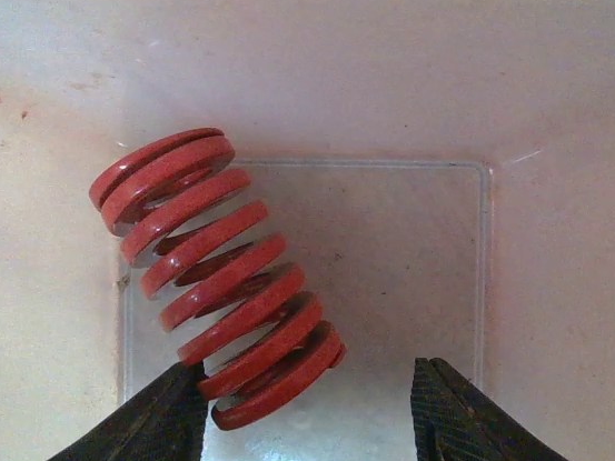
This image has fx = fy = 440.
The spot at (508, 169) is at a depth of 0.105 m.
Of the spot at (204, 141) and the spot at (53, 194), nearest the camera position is the spot at (204, 141).
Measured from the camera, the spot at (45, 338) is 0.107 m away.
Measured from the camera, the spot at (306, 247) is 0.105 m away.
